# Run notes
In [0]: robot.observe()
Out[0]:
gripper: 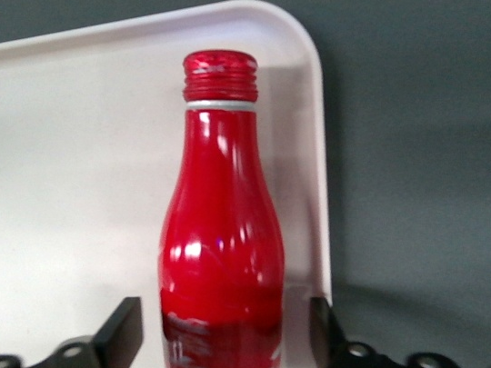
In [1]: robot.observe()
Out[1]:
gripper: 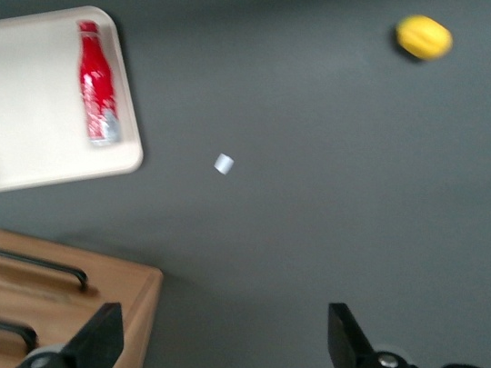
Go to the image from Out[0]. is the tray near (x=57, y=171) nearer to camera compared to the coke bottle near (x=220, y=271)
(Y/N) N
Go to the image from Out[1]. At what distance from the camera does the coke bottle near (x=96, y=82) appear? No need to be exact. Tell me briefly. It's about 56 centimeters away.
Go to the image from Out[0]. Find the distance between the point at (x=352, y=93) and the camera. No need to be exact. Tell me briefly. That's 15 centimeters.
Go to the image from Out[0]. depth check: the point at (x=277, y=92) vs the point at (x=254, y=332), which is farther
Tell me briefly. Farther: the point at (x=277, y=92)
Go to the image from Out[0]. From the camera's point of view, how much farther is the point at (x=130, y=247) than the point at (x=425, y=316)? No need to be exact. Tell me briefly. Around 3 centimeters deeper.
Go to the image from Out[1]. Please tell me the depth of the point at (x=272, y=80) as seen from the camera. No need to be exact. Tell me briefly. That's 59 centimeters.
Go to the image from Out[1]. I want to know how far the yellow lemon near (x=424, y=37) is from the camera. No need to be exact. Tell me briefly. Around 55 centimeters.
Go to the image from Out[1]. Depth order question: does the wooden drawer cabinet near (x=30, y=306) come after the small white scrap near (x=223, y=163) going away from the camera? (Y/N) N
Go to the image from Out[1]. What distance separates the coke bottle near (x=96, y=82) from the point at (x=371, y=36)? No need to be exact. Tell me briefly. I get 45 centimeters.
